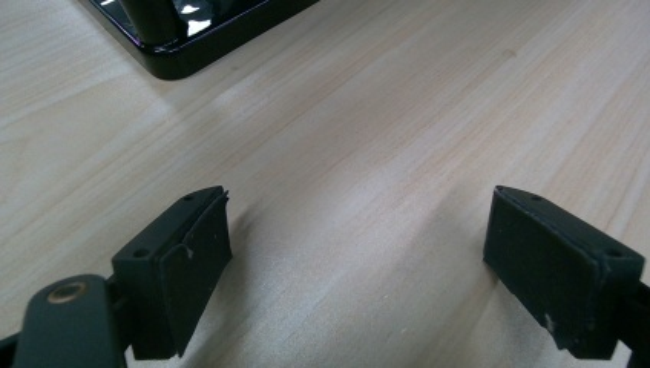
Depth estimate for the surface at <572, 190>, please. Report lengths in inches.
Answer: roughly 4.4in
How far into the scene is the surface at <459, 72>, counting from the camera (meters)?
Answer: roughly 0.139m
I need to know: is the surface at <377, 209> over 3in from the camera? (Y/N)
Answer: Y
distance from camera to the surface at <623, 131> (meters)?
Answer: roughly 0.124m
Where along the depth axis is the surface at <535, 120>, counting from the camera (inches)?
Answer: roughly 5.0in
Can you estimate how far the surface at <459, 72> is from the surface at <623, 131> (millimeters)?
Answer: roughly 64mm
